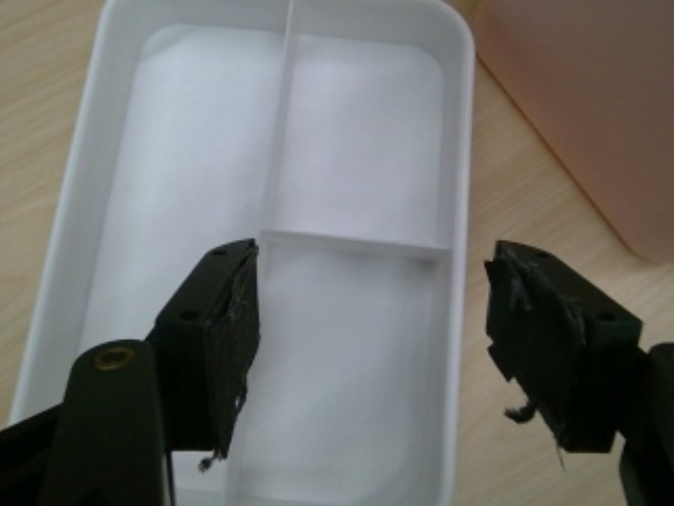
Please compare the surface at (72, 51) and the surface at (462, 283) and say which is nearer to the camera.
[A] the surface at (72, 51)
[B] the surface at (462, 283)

[B] the surface at (462, 283)

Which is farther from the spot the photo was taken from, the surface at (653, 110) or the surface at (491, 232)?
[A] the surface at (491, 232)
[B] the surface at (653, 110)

[A] the surface at (491, 232)

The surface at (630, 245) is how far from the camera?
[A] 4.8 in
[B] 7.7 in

[B] 7.7 in

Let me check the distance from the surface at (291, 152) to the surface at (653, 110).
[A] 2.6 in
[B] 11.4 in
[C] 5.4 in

[C] 5.4 in

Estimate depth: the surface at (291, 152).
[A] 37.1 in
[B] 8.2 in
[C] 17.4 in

[B] 8.2 in

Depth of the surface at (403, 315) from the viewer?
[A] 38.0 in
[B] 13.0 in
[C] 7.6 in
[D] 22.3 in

[C] 7.6 in

